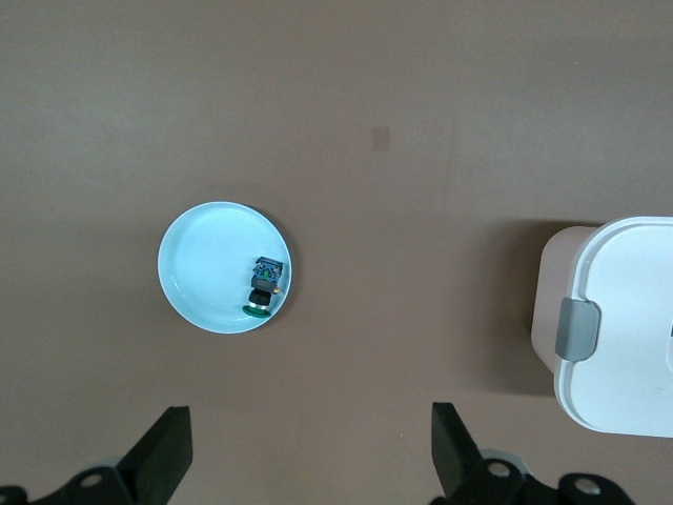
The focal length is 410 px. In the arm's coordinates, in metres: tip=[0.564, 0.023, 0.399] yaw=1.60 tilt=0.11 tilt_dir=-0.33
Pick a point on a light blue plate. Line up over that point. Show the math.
Light blue plate: at (211, 247)
Spot straight below the gripper: (343, 245)
Offset right in the picture ≈ -0.184 m
Offset up in the picture ≈ 0.001 m
Picture right, in the arm's axes = (cos(yaw), sin(yaw)) = (cos(1.60), sin(1.60)) = (-0.029, 1.000)
Picture up, in the arm's axes = (-sin(yaw), cos(yaw)) = (-1.000, -0.029)
Move = offset right × picture right + offset up × picture up = -0.184 × (-0.029, 1.000) + 0.001 × (-1.000, -0.029) = (0.004, -0.184) m
Goal = tip + move = (0.564, 0.023) + (0.004, -0.184) = (0.568, -0.161) m
Distance to move = √(0.004² + (-0.184)²) = 0.184 m
Lined up before moving (within 0.02 m)? 0.184 ≥ 0.02, so no
